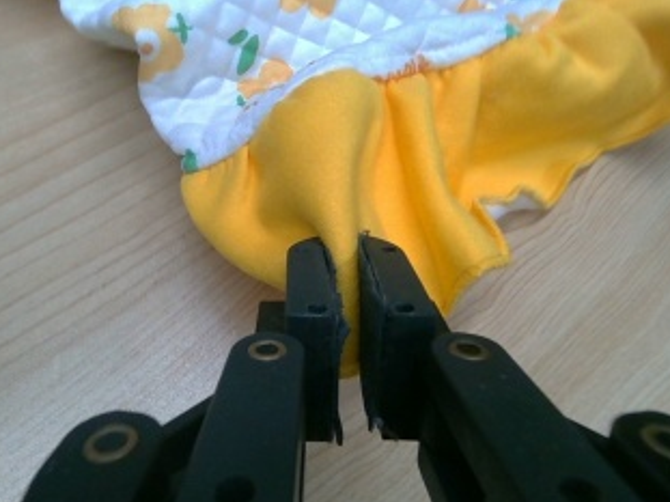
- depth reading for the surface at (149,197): 15.5 cm
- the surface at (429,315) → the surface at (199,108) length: 11.1 cm
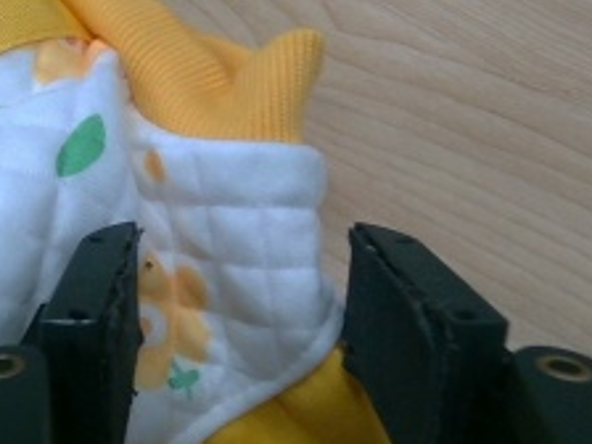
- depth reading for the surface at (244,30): 18.2 cm
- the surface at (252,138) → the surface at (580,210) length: 9.0 cm
